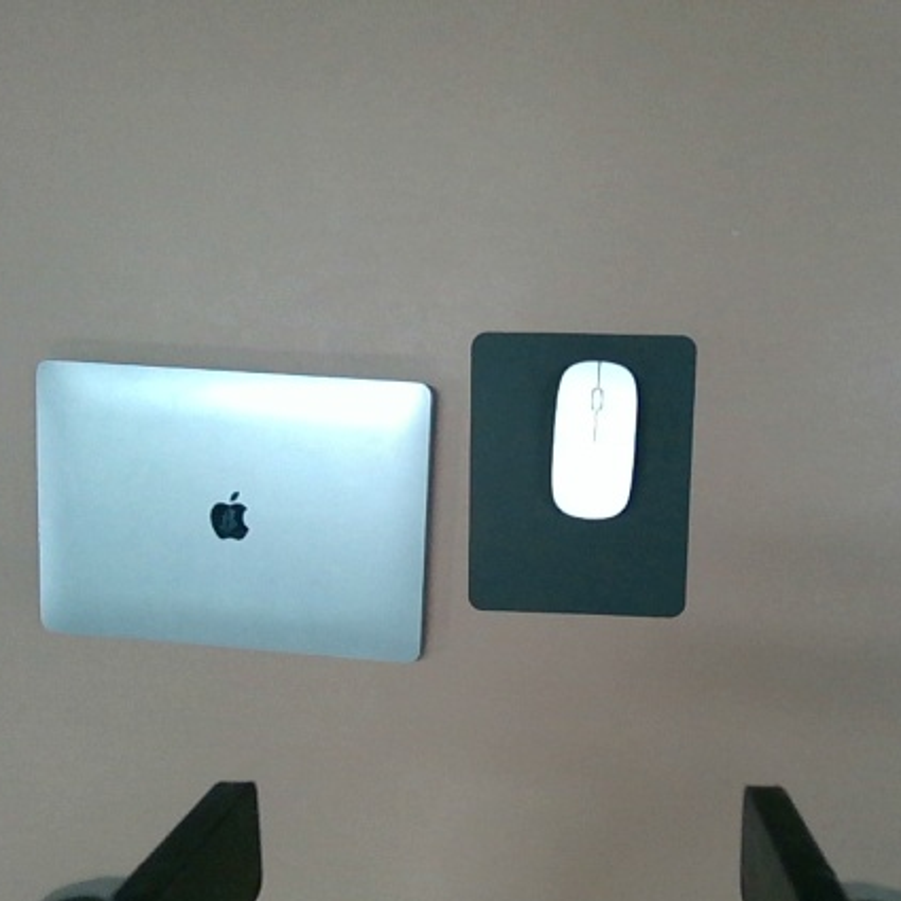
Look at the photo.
[INFO] the mouse grasp width: 0.060 metres
[INFO] the mouse range from camera: 0.601 metres
[INFO] the mouse actual length: 0.116 metres
